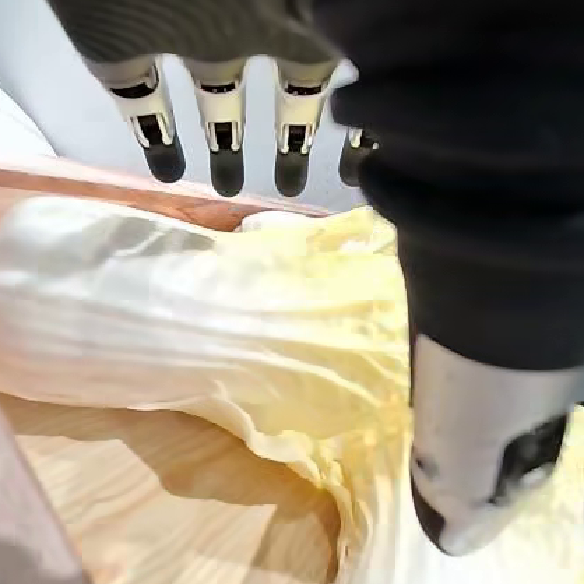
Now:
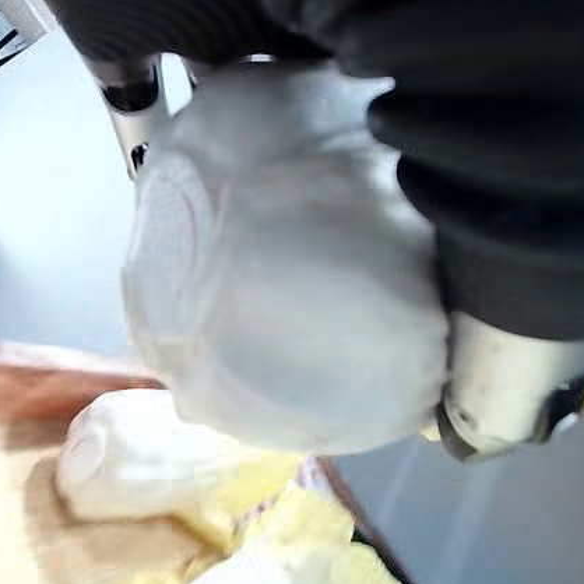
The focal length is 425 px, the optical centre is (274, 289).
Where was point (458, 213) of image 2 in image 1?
on the gripper
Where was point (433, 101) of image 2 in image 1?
on the gripper
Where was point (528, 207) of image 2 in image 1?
on the gripper
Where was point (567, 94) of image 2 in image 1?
on the gripper
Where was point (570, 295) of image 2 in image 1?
on the gripper
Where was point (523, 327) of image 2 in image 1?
on the gripper
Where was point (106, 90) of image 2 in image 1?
on the gripper
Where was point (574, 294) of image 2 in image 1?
on the gripper
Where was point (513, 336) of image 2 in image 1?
on the gripper
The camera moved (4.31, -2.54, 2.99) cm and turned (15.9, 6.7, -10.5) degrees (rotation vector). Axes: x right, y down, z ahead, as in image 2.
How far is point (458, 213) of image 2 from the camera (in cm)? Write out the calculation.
Same point in image 1: it moves with the camera, so can't triangulate
Depth ≈ 5.8 cm
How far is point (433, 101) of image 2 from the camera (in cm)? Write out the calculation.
Same point in image 1: it moves with the camera, so can't triangulate
Depth ≈ 5.4 cm
